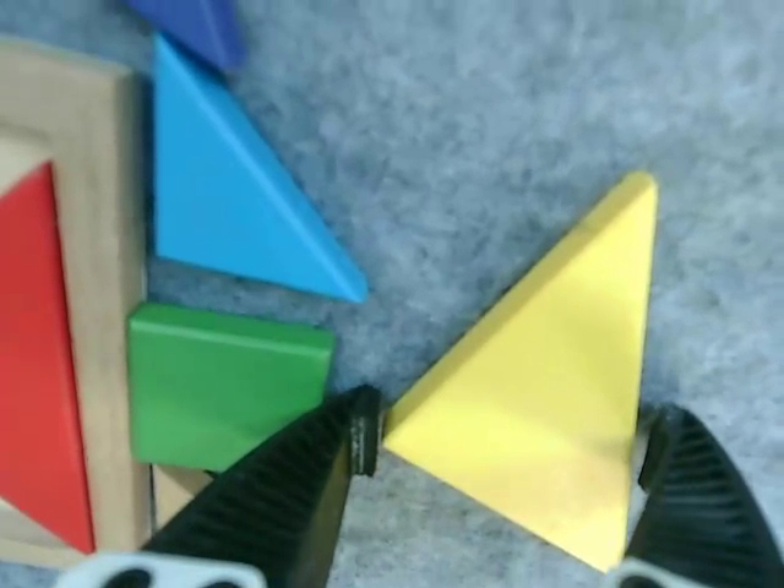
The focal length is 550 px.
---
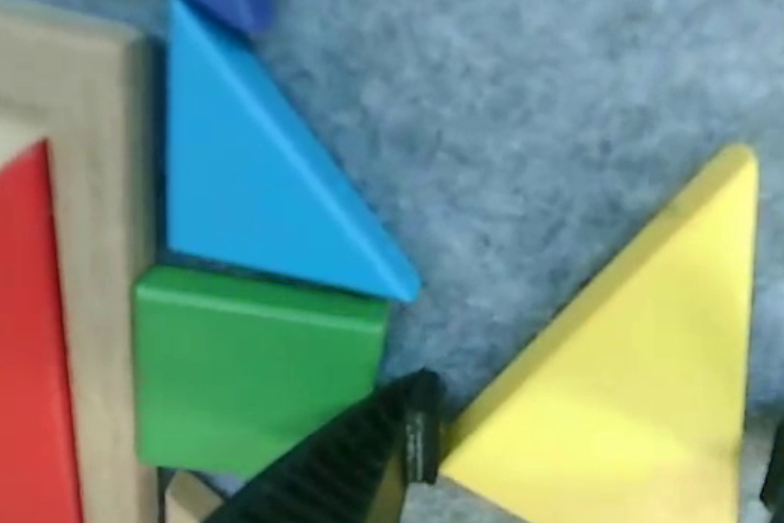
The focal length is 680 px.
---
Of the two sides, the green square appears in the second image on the left.
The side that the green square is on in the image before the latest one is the left.
